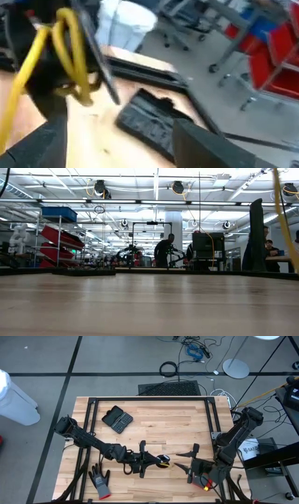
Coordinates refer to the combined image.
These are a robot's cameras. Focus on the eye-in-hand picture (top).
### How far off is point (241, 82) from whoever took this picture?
350.7 cm.

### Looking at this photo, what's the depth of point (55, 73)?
14.2 cm.

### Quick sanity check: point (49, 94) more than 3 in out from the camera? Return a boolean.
True

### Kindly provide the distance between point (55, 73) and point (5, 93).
42.0 cm.

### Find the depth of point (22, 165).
6.3 cm.

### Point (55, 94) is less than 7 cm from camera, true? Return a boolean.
False

